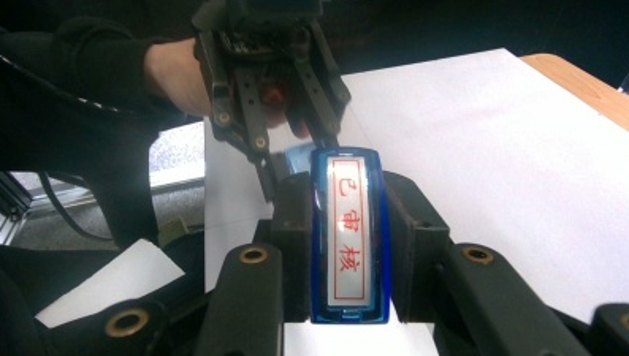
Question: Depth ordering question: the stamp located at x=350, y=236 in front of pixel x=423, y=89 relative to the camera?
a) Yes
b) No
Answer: a

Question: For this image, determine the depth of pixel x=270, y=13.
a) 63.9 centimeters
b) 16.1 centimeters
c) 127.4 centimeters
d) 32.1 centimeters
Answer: b

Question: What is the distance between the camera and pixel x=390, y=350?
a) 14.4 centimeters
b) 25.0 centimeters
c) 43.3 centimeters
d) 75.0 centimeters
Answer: b

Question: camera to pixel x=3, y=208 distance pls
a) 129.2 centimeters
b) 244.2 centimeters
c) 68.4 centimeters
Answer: a

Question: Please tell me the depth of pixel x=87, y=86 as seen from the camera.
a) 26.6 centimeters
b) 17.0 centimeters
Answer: a

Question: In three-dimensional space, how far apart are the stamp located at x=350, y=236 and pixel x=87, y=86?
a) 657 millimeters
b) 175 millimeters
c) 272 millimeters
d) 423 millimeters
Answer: c

